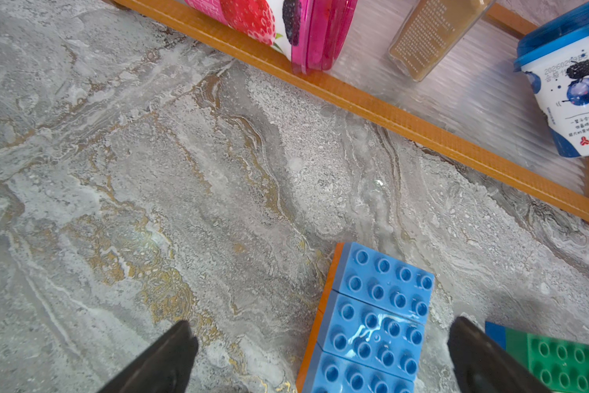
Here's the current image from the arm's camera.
Input: Scanning the picture right to left like Arabic text, which would you reach first, the blue block at (376, 279) or the green brick at (564, 362)?
Output: The green brick
Input: If the green brick at (564, 362) stays put and the blue block at (376, 279) is nudged sideways toward it, is the blue block at (376, 279) nudged left or right?
Output: Right
Input: Looking from the bottom of the picture upward, is the green brick at (564, 362) seen later than the blue block at (376, 279)?
Output: No
